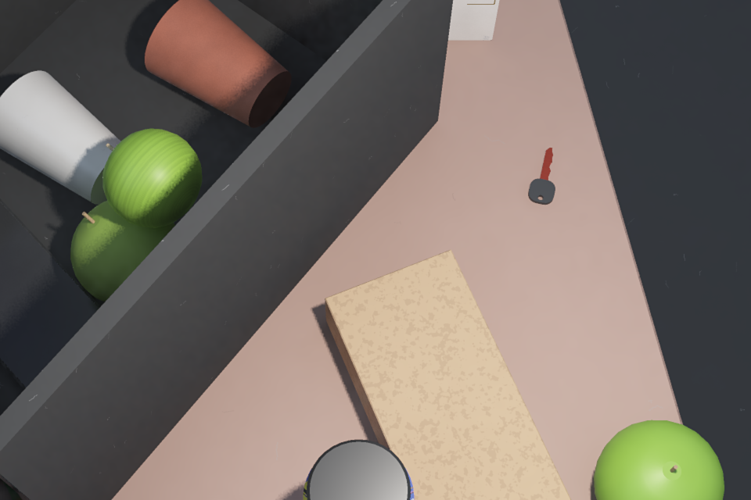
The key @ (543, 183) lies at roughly 94.3cm from the camera.
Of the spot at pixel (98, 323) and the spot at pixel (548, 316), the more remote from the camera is the spot at pixel (548, 316).
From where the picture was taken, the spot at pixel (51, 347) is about 88.0cm away.
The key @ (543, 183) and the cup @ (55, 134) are 35.4cm apart.
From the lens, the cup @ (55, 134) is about 88.7cm away.
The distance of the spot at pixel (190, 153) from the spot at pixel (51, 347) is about 17.7cm.
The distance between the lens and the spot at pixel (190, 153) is 82.2cm.
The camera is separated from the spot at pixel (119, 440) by 78.9cm.
